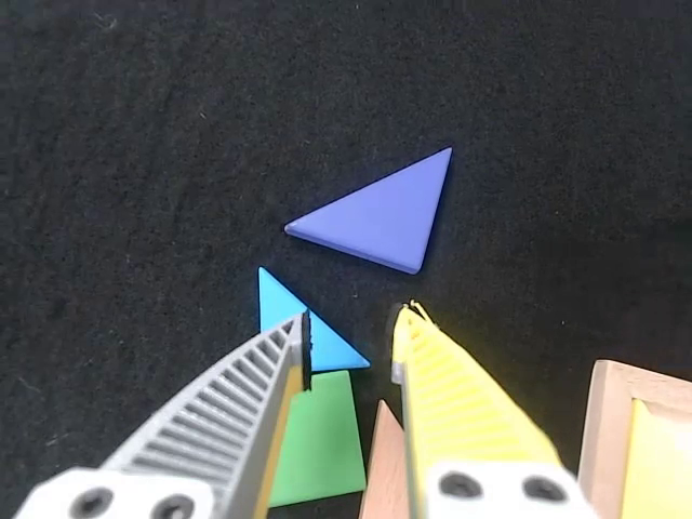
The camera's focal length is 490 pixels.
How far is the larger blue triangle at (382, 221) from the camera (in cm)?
16.8
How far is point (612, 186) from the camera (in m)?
0.186
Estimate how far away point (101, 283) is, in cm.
16.2
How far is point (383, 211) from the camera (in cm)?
16.8
